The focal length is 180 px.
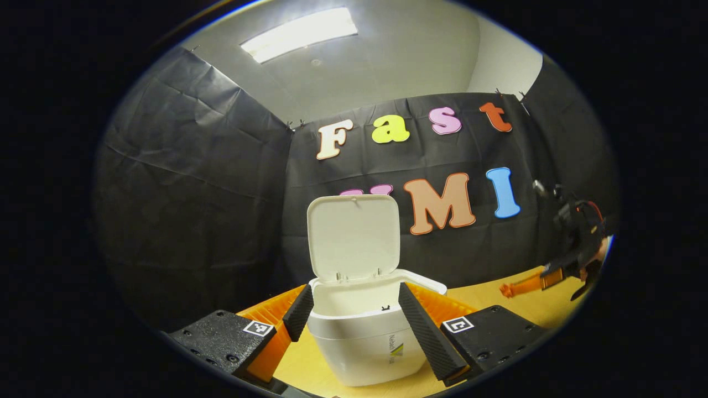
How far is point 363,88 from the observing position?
1.648 metres

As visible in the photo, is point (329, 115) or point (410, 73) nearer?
point (329, 115)

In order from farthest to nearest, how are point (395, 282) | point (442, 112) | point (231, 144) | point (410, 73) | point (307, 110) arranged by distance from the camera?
point (307, 110), point (410, 73), point (442, 112), point (231, 144), point (395, 282)

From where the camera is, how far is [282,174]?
1023 mm

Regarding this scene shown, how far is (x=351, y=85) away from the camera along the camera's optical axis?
1.614 m

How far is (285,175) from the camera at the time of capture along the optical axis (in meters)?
1.073

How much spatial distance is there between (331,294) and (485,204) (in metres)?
0.792

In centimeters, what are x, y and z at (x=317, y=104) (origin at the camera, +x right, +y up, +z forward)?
(-46.0, 136.6, 185.4)

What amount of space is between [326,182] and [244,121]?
60.8cm

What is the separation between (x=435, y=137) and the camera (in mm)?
803

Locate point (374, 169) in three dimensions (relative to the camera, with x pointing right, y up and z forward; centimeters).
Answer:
(10.6, 18.2, 89.3)

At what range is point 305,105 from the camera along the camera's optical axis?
185.9 centimetres

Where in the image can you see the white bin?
(362,342)

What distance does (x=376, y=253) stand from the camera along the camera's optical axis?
0.345 m

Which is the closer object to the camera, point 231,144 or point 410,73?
point 231,144

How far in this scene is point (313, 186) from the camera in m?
0.997

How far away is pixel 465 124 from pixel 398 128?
1.313 feet

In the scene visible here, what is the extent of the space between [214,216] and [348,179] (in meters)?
0.688
